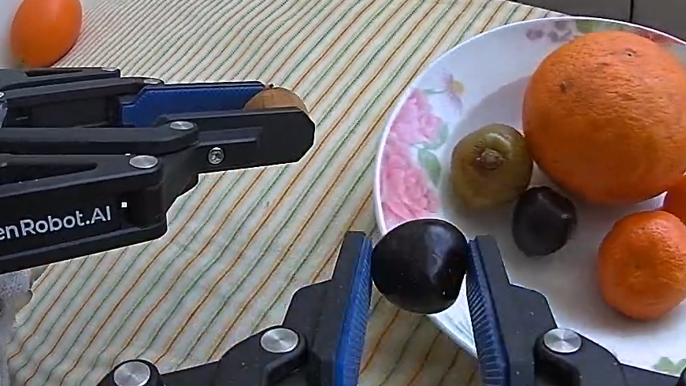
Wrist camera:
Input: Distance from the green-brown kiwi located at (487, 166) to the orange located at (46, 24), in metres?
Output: 0.363m
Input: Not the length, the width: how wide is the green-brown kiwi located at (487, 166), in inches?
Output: 1.3in
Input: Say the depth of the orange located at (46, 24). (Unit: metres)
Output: 0.303m
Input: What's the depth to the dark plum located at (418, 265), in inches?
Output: 4.1in
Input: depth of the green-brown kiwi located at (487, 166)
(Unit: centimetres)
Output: 17.0cm
